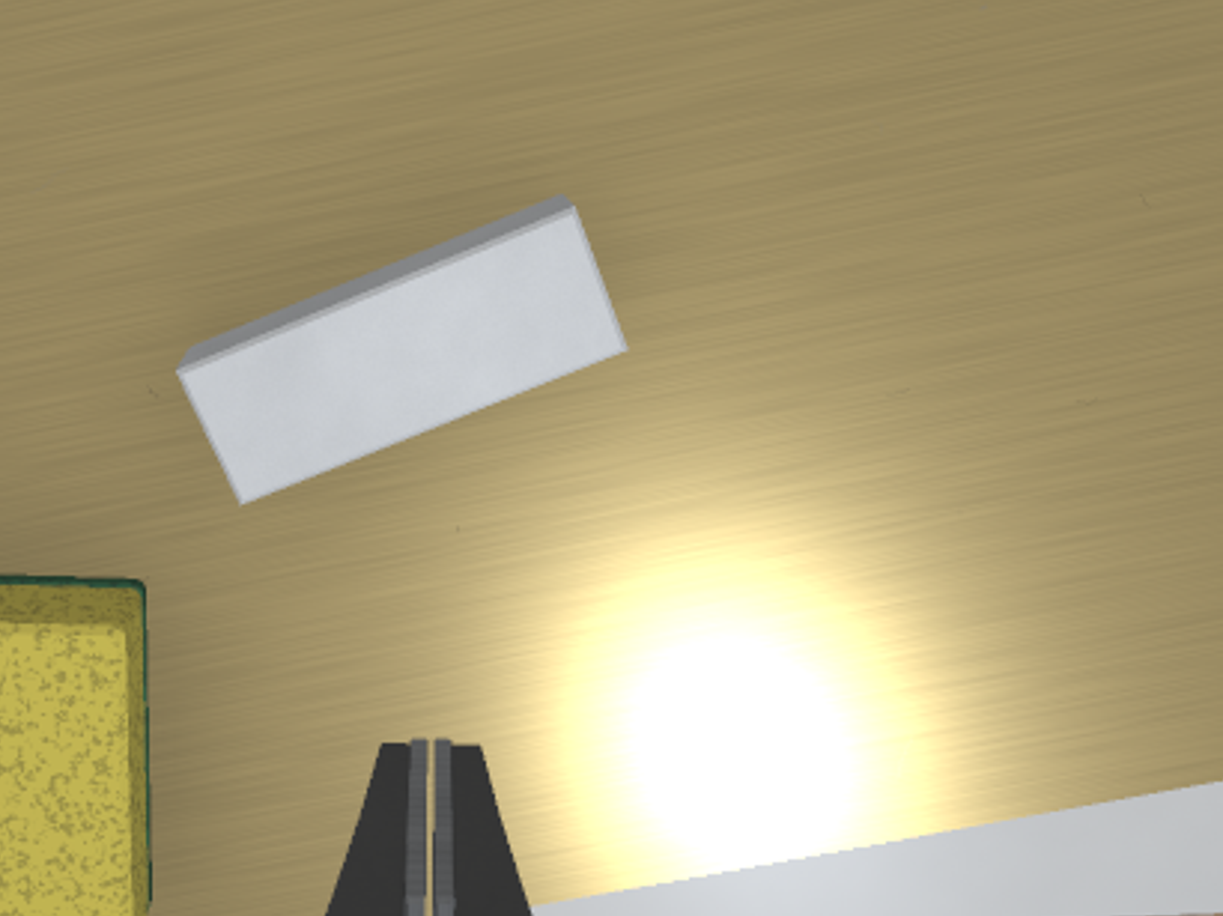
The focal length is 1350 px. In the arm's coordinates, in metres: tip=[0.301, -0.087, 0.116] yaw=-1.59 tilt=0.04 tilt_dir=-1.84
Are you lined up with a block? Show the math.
Block: pixel (401, 350)
Spot straight below the gripper: (405, 361)
Gap right in the image ≈ -0.001 m
Gap up in the image ≈ 0.003 m
Image right, in the arm's axes = (cos(yaw), sin(yaw)) = (cos(-1.59), sin(-1.59)) = (-0.019, -1.000)
Image up, in the arm's axes = (-sin(yaw), cos(yaw)) = (1.000, -0.019)
Move = gap right · image right + gap up · image up = -0.001 · (-0.019, -1.000) + 0.003 · (1.000, -0.019) = (0.003, 0.001) m
Target = tip + move = (0.301, -0.087) + (0.003, 0.001) = (0.304, -0.086) m
Distance to move = √(0.003² + 0.001²) = 0.003 m
Lined up (within 0.02 m)? 0.003 < 0.02, so yes
